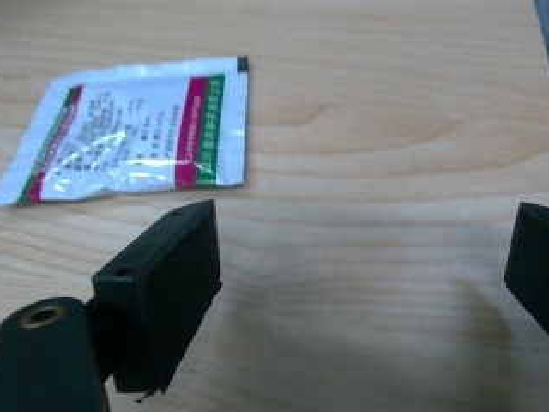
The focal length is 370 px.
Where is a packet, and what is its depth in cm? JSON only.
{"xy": [138, 126], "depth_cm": 13.7}
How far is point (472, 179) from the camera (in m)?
0.131
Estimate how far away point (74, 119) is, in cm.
14.1
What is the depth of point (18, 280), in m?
0.113
